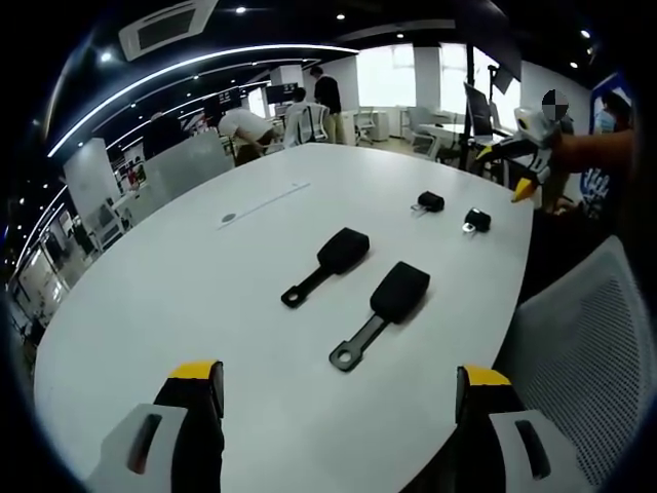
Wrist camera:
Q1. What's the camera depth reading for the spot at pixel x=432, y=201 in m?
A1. 0.415

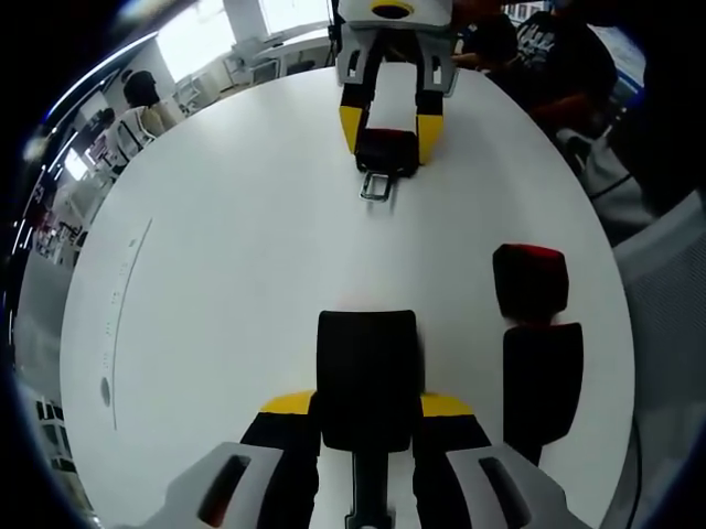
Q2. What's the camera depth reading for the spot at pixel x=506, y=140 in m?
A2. 0.204

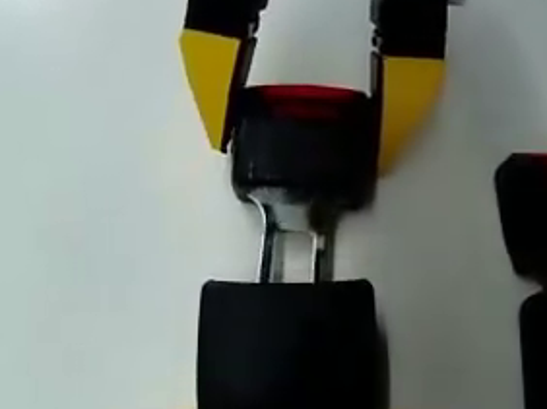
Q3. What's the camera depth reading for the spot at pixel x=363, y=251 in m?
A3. 0.153

